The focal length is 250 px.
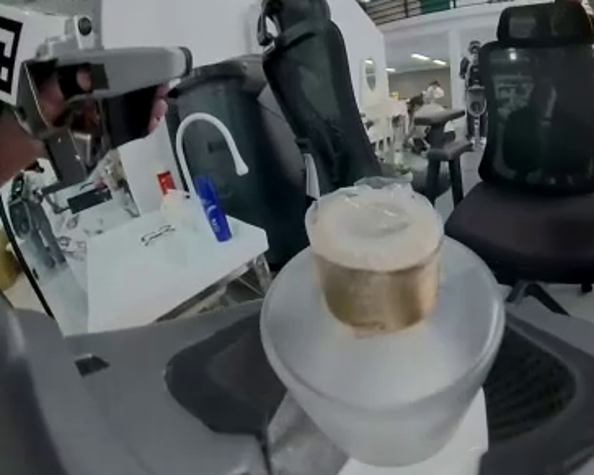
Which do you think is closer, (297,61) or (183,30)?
(297,61)

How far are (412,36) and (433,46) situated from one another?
0.606 meters

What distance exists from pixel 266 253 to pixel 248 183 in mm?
330

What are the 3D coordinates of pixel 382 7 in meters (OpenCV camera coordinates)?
(1.734, -5.844, 4.346)

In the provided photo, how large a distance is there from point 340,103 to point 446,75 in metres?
6.443

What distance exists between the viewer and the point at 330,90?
1.900 ft

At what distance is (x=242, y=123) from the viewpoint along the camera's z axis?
3.247 feet

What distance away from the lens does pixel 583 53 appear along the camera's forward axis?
0.919 ft

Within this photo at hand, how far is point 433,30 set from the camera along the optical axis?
3789 mm

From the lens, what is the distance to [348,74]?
518 mm

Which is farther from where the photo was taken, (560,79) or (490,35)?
(490,35)

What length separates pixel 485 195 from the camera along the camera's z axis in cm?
64.0

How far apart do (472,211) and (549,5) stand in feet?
2.723

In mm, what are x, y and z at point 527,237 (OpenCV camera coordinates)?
(530, 29, 419)

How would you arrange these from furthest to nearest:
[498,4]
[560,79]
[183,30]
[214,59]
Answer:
[498,4]
[214,59]
[183,30]
[560,79]

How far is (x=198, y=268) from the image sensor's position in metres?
0.682

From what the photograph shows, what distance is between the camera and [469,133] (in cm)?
304.3
